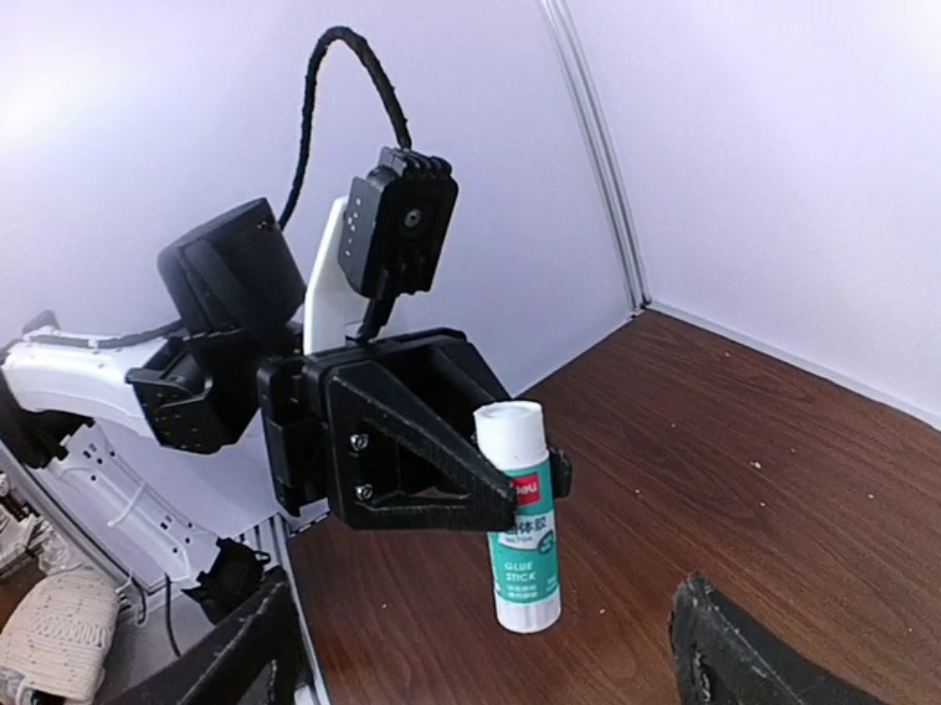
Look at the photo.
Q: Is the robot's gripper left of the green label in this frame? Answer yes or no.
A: yes
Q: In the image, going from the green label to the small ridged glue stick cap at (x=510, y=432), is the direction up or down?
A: up
